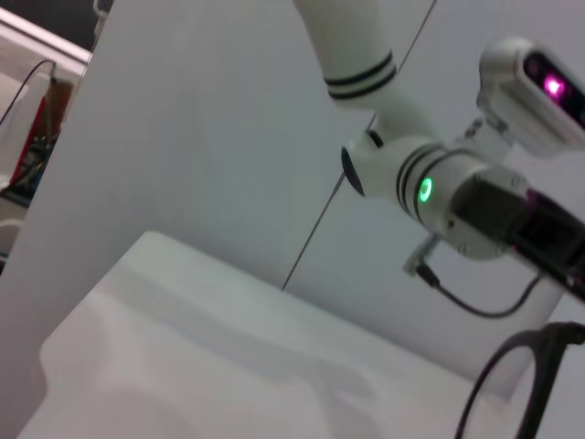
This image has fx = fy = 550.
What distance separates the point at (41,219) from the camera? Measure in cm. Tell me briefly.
Measured from the camera, the point at (41,219) is 73.6 cm away.
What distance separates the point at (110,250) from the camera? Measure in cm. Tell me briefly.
Measured from the camera, the point at (110,250) is 74.2 cm away.
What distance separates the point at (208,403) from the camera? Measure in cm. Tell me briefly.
Measured from the camera, the point at (208,403) is 45.4 cm away.
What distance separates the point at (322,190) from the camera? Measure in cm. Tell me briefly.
Measured from the camera, the point at (322,190) is 72.6 cm away.
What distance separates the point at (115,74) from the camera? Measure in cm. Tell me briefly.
Measured from the camera, the point at (115,74) is 69.5 cm away.
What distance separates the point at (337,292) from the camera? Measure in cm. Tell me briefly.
Measured from the camera, the point at (337,292) is 75.6 cm away.
